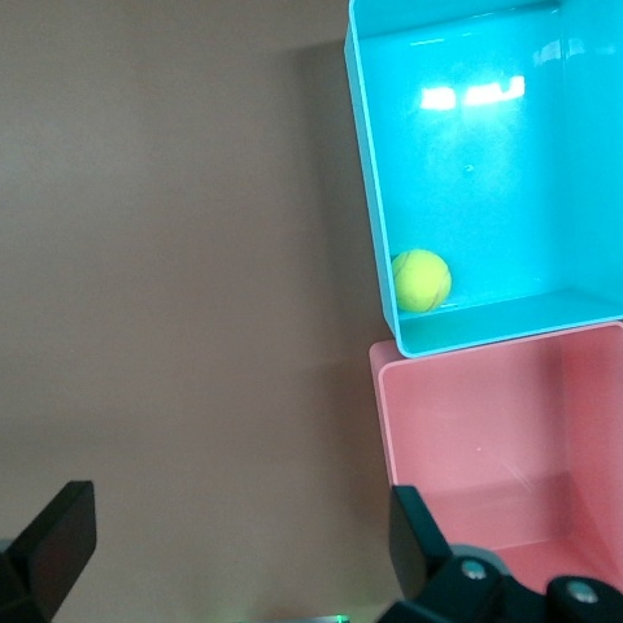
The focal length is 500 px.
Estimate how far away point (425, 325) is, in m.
0.521
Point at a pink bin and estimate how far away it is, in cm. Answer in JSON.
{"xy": [508, 434], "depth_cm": 59.3}
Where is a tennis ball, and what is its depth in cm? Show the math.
Location: (422, 273)
Endpoints: (418, 249), (427, 311)
Size in pixels = √((427 − 418)² + (311 − 249)²) = 63 px
Real size ≈ 6.5 cm
Depth = focal length × real size ÷ size in pixels = 500 × 6.5 ÷ 63 = 51.6 cm
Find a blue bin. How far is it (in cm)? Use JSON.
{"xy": [500, 109], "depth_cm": 52.2}
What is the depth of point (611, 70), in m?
0.455
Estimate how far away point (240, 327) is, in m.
0.565
